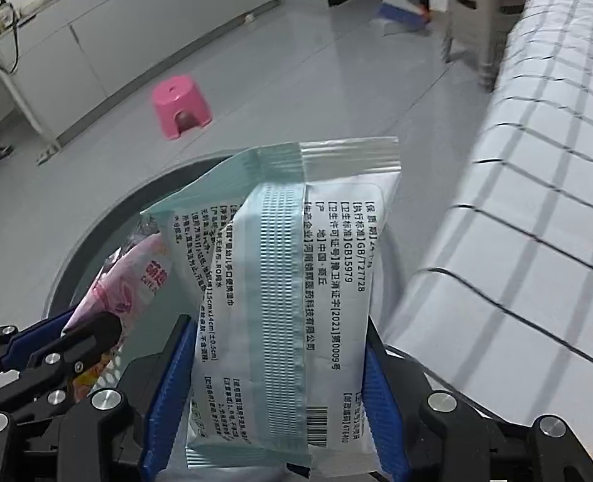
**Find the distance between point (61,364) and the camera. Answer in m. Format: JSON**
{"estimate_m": 0.12}

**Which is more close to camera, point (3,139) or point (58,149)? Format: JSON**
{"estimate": "point (58,149)"}

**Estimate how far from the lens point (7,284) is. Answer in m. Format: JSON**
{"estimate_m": 1.38}

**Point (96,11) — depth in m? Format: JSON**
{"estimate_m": 1.75}

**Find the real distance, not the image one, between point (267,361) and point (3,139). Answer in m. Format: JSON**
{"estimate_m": 3.53}

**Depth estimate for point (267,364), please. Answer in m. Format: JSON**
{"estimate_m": 0.10}

